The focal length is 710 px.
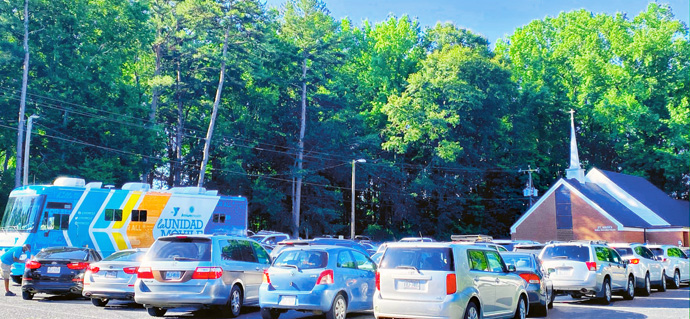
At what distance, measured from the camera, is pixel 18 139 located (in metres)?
41.0

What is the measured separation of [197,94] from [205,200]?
2663 centimetres

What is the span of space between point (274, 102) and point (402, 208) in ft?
48.9

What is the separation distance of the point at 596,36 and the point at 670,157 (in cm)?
1624

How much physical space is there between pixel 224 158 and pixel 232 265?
4204 centimetres

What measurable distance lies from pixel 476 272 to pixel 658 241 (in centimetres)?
4759

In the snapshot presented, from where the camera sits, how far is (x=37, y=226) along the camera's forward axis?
979 inches

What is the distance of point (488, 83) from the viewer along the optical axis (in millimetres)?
66000

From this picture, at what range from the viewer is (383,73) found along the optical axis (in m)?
71.7

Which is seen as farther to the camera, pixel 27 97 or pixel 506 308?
pixel 27 97

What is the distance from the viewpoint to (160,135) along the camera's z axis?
5341 centimetres

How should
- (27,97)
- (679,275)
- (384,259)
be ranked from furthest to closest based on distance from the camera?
(27,97)
(679,275)
(384,259)

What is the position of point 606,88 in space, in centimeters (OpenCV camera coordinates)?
(2693, -731, 7275)

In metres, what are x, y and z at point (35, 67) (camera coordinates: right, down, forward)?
(-20.02, -5.95, 45.69)

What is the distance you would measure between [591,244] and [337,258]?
29.2 feet

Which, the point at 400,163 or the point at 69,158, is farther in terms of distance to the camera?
the point at 400,163

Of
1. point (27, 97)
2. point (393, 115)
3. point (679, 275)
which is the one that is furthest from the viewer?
point (393, 115)

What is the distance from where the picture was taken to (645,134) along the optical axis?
229 ft

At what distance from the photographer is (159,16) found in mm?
55062

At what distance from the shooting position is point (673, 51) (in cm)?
6938

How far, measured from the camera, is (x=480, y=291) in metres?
12.5

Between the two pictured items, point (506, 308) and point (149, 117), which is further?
point (149, 117)

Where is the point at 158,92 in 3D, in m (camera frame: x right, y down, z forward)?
(-14.14, -5.08, 53.56)
